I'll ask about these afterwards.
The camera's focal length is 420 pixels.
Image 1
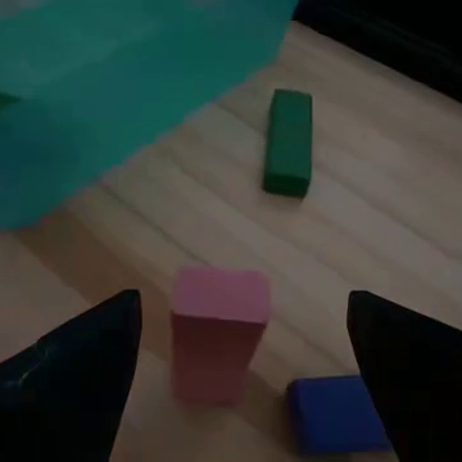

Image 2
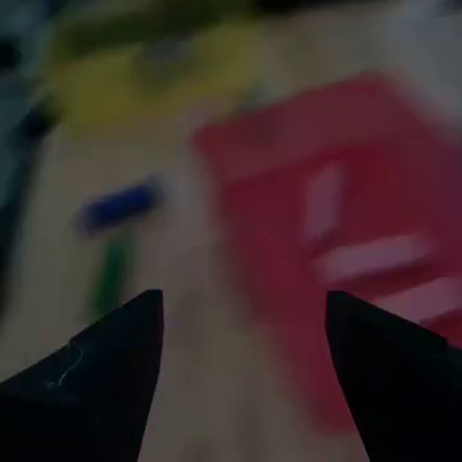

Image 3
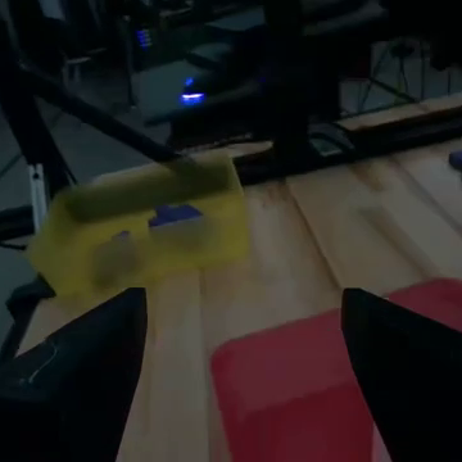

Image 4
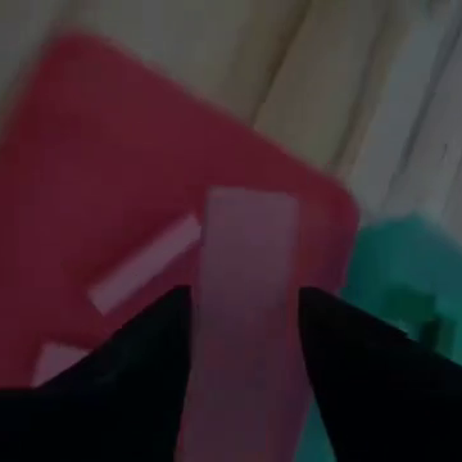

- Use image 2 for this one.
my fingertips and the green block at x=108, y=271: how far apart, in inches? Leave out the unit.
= 10.1
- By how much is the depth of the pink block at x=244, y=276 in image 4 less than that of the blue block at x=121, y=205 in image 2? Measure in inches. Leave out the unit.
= 10.8
